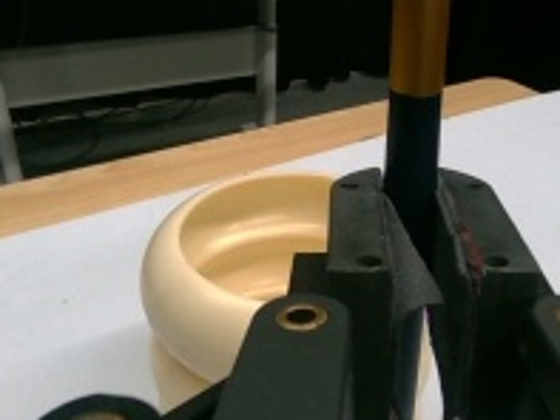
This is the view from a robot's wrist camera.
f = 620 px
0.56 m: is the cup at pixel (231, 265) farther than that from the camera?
No.
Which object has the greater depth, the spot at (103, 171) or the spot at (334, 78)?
I think the spot at (334, 78).
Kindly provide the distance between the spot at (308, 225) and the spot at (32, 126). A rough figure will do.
1.9 m
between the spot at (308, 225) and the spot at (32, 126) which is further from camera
The spot at (32, 126) is the more distant one.
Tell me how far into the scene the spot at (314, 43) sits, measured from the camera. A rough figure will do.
I'd say 2.3 m.
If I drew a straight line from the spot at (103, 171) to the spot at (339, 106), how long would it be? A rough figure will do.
Around 1.9 m.
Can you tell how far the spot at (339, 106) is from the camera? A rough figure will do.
Around 2.3 m.
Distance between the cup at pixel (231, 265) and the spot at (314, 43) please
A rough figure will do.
About 2.1 m, straight-line.
